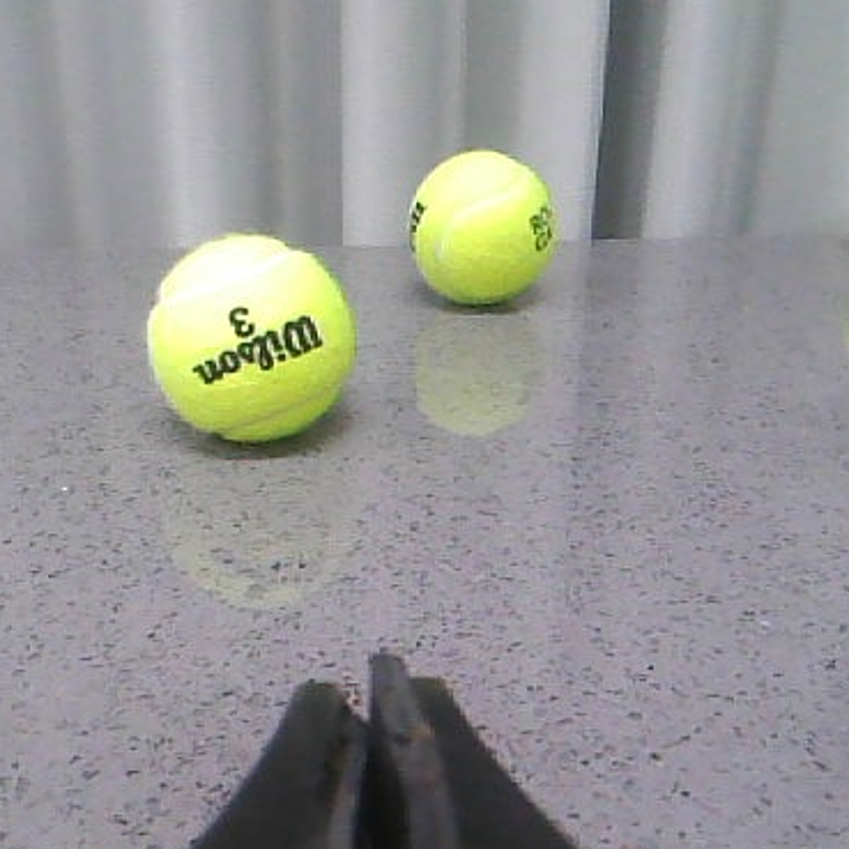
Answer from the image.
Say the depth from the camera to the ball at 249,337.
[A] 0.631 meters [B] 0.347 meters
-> [B] 0.347 meters
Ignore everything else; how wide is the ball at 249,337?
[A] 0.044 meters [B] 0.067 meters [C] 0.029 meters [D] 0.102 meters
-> [B] 0.067 meters
